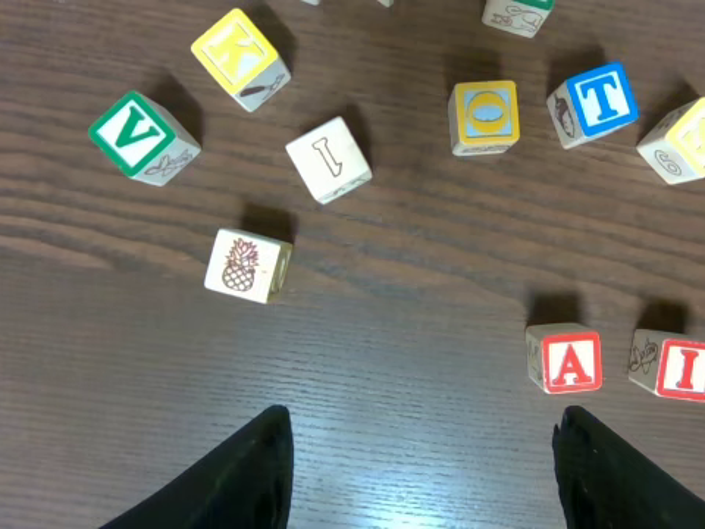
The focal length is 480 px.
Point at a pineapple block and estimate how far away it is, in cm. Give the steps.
Position in the image: (246, 274)
Edge pixels: (240, 296), (256, 235)
Apparent span = √((256 - 240)² + (296 - 235)²) = 63 px
Actual span ≈ 3.0 cm
Distance from the camera = focal length · actual span / apparent span = 480 · 3.0 / 63 = 22.9 cm
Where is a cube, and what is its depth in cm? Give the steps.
Position in the image: (591, 105)
Edge pixels: (552, 120), (630, 91)
Apparent span = √((630 - 552)² + (120 - 91)²) = 83 px
Actual span ≈ 4.0 cm
Distance from the camera = focal length · actual span / apparent span = 480 · 4.0 / 83 = 23.1 cm
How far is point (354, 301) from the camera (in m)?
0.259
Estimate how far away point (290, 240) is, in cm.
25.5
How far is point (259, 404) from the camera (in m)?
0.258
